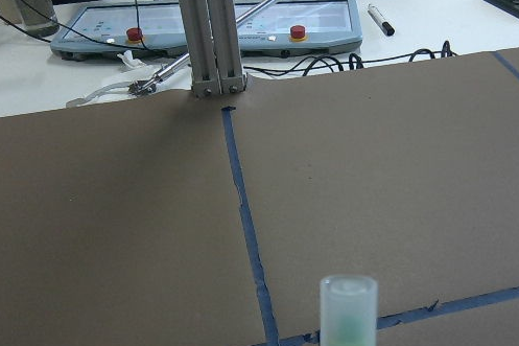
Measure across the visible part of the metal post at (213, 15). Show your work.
Actual size ≈ 6.0 cm
Endpoints: (183, 20), (234, 13)
Size in the image = √((234 − 183)² + (20 − 13)²) = 51 px
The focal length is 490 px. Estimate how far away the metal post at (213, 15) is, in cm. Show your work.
Distance = focal length × actual size / size in the image = 490 × 6.0 / 51 = 57.6 cm
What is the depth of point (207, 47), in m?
0.584
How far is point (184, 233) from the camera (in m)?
0.456
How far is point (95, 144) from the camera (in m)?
0.563
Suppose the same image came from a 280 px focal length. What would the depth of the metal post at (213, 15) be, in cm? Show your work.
Distance = focal length × actual size / size in the image = 280 × 6.0 / 51 = 32.9 cm
